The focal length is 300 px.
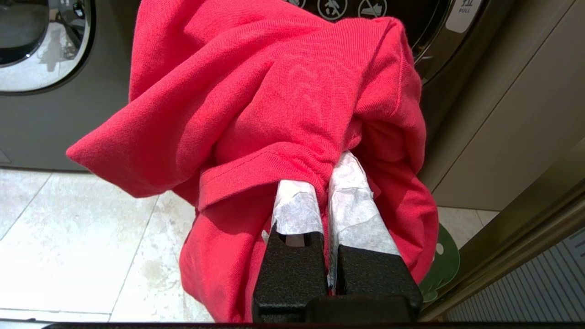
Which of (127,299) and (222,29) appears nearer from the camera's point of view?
(222,29)

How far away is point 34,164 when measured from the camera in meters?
0.851

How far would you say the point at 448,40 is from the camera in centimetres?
56.5

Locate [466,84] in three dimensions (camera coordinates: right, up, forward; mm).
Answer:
(410, 188, 701)

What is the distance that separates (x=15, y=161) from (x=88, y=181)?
19.4 cm

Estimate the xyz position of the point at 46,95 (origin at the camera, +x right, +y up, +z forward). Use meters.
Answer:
(-0.570, 0.157, 0.685)

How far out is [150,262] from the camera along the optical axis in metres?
0.741

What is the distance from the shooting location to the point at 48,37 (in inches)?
23.03

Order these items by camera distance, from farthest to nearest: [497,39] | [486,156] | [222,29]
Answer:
[486,156] > [497,39] > [222,29]

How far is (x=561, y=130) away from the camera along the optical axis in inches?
27.62

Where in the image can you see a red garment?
(274, 91)

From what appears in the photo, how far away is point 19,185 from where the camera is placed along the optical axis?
0.844 meters

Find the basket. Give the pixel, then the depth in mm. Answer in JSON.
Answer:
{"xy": [446, 265], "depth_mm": 518}

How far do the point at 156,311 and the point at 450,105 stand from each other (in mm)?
835

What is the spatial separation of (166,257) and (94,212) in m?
0.255

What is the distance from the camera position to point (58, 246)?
0.743 metres

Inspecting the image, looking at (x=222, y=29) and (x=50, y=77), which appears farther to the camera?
(x=50, y=77)

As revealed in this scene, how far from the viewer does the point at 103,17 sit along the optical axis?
572 millimetres

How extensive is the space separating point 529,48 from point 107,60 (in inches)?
33.69
